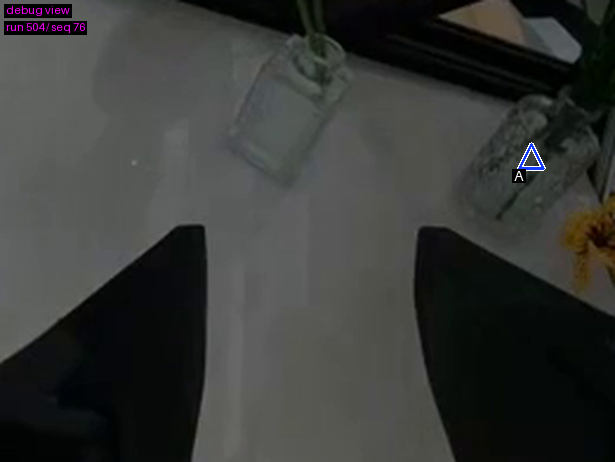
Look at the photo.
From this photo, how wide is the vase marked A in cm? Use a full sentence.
The vase marked A is approximately 6.2 cm in width.
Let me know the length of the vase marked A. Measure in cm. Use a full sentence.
The overall length of the vase marked A works out to 10.0 cm.
